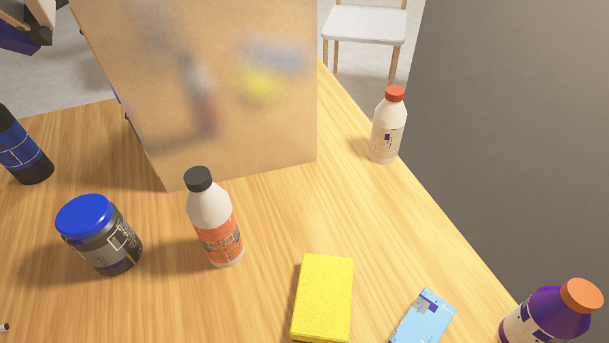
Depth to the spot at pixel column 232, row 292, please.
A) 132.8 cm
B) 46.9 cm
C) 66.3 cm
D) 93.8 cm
B
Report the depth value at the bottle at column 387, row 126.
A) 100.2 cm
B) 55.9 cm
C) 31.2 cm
B
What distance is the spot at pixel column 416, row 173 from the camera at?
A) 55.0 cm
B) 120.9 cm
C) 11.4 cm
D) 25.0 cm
B
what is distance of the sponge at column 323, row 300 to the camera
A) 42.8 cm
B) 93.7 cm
A
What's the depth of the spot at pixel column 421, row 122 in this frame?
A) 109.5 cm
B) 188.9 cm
A
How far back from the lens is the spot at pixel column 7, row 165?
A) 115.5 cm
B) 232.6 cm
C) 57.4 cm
C
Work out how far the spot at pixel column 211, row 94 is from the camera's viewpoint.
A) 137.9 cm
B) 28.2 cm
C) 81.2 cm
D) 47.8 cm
D
